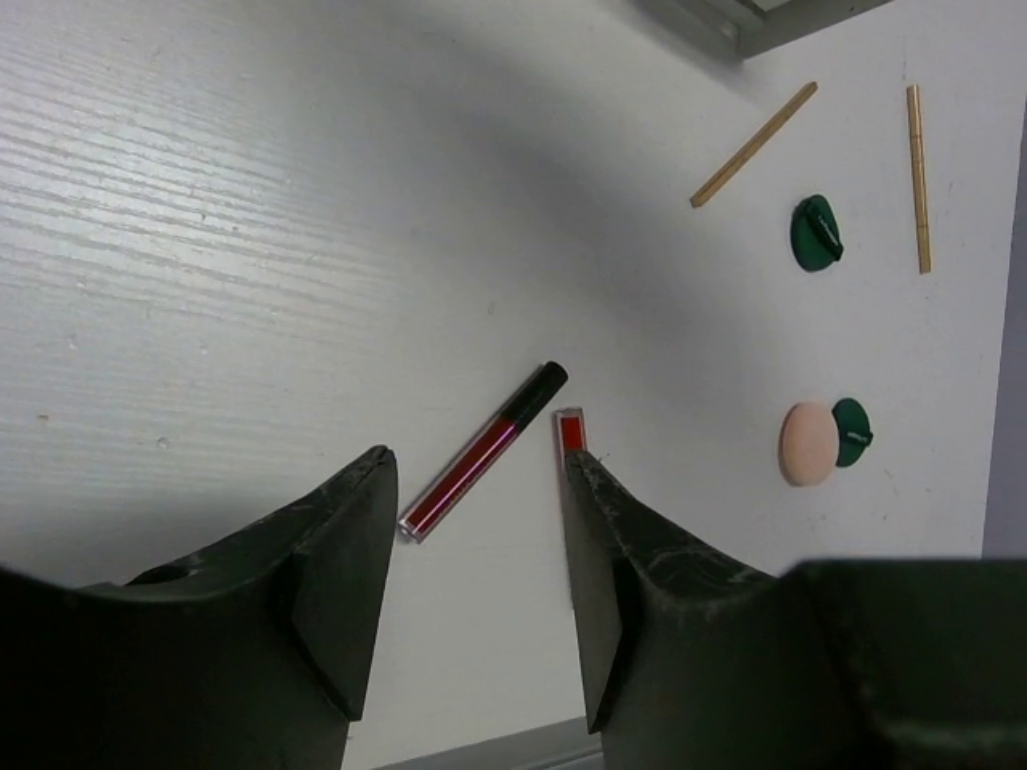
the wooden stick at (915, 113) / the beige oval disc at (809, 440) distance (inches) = 11.9
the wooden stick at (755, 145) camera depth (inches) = 15.2
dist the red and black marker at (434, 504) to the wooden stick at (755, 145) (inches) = 11.8
